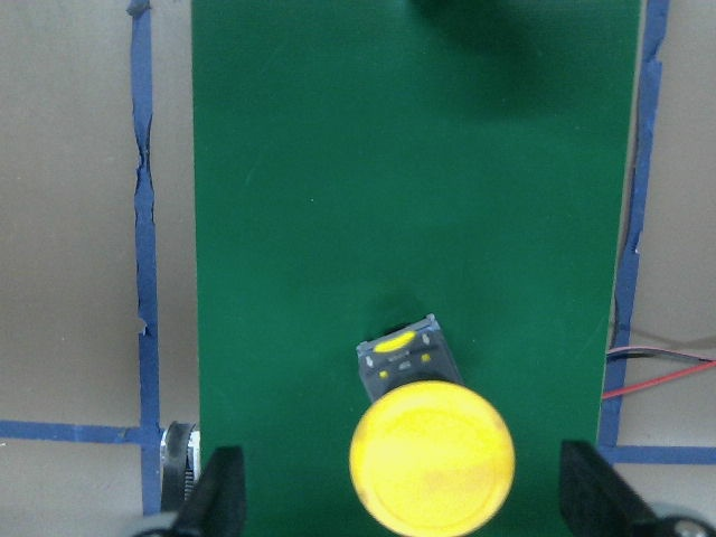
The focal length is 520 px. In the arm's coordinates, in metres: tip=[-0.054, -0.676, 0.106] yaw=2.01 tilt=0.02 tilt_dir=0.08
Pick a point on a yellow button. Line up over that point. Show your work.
Yellow button: at (431, 448)
Going straight down, the gripper lands at: (399, 459)
Gap right in the image ≈ 0.007 m
Gap up in the image ≈ 0.014 m
Image right, in the arm's axes = (cos(yaw), sin(yaw)) = (cos(2.01), sin(2.01)) = (-0.425, 0.905)
Image up, in the arm's axes = (-sin(yaw), cos(yaw)) = (-0.905, -0.425)
Move = gap right * image right + gap up * image up = 0.007 * (-0.425, 0.905) + 0.014 * (-0.905, -0.425) = (-0.016, 0.000) m
New position = tip + move = (-0.054, -0.676) + (-0.016, 0.000) = (-0.070, -0.676) m
Distance to move = sqrt((-0.016)^2 + 0.000^2) = 0.016 m
Lined up already (within 0.02 m)? 0.016 < 0.02, so yes
